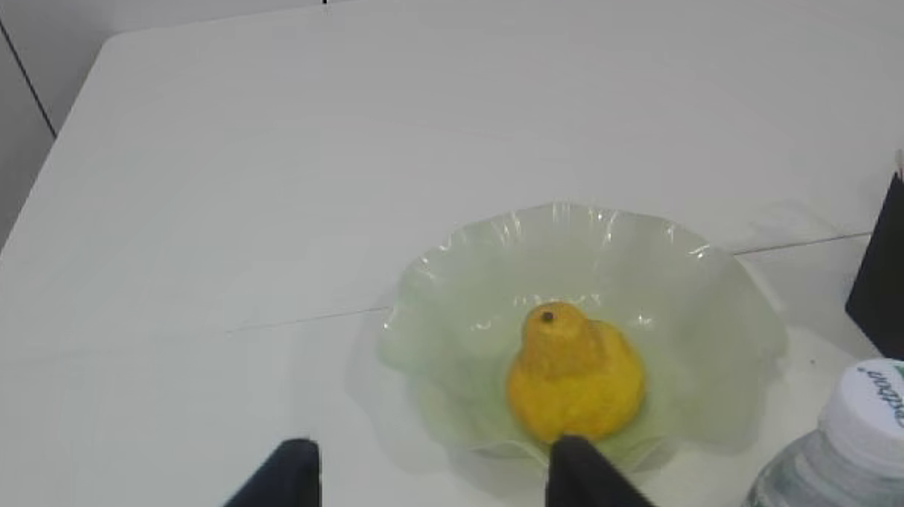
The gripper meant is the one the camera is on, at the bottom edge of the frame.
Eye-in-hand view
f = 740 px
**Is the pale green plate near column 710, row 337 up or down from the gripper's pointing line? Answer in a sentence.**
The gripper should go down.

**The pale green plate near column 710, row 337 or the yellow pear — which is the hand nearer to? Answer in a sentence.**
Pretty sure it's the yellow pear.

